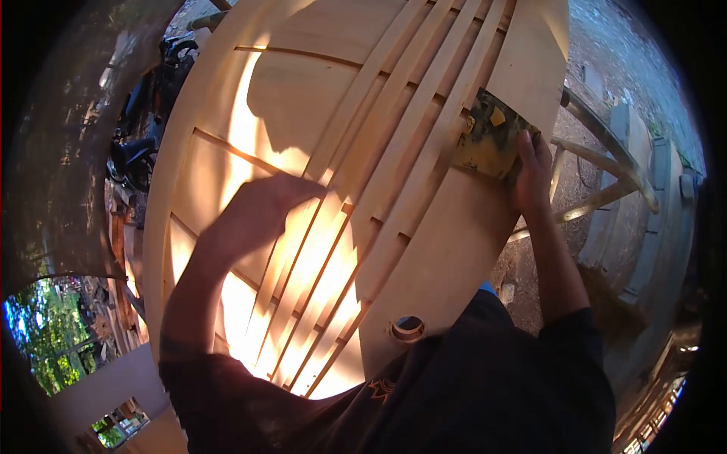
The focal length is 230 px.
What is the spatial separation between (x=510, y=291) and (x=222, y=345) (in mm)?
1384

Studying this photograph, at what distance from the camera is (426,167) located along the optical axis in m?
0.312

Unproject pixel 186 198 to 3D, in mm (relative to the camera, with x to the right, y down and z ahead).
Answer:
(-391, -87, 424)

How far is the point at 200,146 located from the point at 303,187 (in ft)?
1.149

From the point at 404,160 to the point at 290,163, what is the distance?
18.2 cm

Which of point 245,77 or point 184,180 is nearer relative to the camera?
point 245,77

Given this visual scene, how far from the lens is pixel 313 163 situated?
13.65 inches

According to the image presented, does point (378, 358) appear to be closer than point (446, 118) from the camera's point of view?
No

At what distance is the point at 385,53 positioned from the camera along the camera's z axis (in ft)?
0.949

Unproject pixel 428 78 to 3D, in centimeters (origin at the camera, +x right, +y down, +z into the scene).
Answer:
(10.9, -24.2, 28.4)

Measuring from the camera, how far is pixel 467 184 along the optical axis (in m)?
0.291

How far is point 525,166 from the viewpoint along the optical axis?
0.224m

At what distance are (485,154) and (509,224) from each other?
0.109 meters

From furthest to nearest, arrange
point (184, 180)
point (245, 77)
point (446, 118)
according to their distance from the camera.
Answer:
1. point (184, 180)
2. point (245, 77)
3. point (446, 118)

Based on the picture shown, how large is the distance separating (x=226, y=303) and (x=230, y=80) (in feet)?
1.594

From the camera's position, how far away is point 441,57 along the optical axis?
27.2 cm

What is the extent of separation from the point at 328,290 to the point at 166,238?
470 millimetres

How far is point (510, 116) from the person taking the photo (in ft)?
0.727

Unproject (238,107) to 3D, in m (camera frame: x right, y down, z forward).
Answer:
(-0.232, -0.254, 0.364)

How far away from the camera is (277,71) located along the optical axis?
13.37 inches

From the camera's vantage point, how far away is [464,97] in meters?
0.278

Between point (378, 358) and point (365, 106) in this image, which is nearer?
point (365, 106)

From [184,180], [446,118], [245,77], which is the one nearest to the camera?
[446,118]
